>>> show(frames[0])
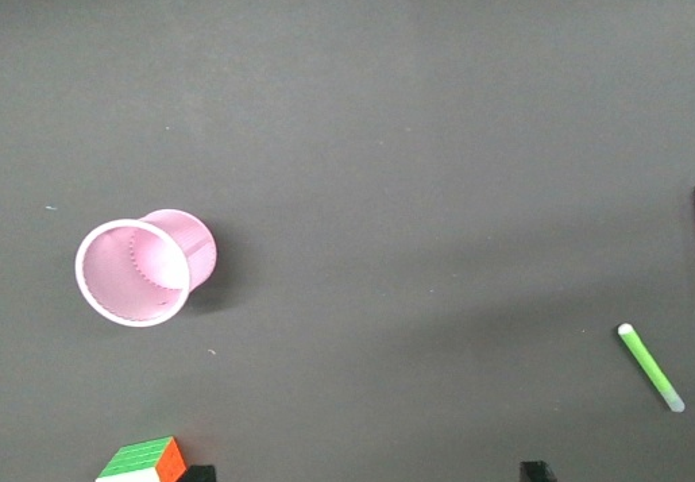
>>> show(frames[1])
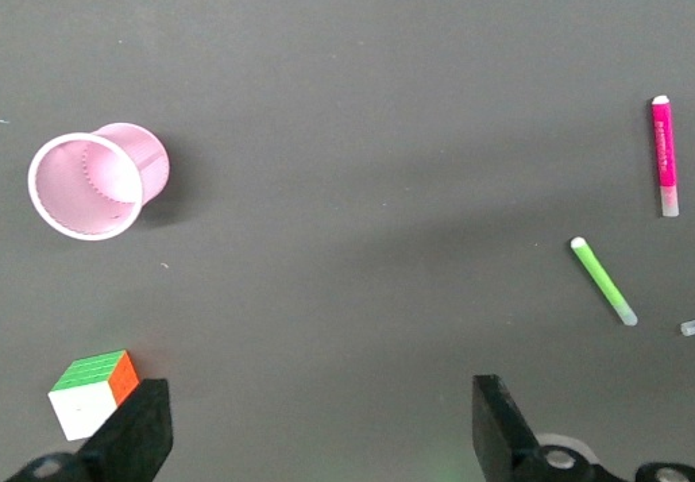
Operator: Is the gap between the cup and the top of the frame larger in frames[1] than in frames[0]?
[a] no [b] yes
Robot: [a]
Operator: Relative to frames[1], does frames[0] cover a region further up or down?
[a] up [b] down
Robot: [a]
